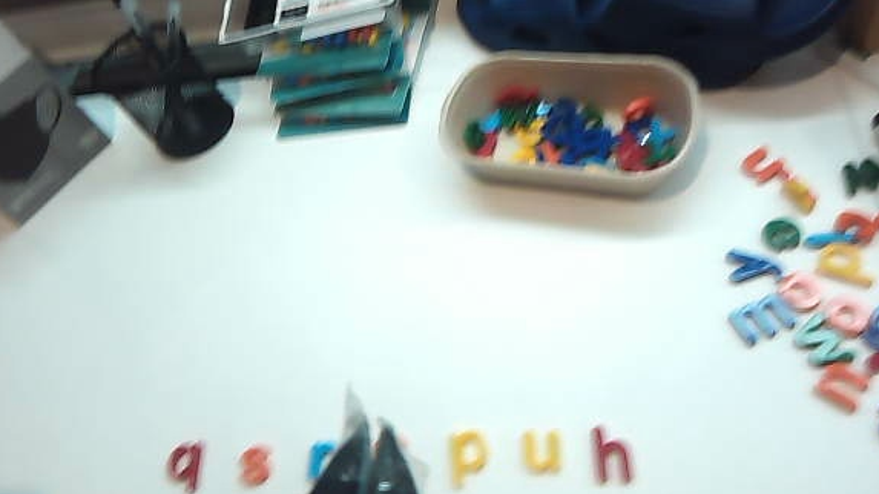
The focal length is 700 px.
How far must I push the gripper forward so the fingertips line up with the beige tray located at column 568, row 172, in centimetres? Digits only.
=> 35.8
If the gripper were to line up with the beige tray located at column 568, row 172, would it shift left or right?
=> right
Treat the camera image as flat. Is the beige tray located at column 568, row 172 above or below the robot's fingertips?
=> above
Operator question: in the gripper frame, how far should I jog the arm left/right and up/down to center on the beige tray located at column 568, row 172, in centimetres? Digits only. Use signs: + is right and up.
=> 9.4, -17.9
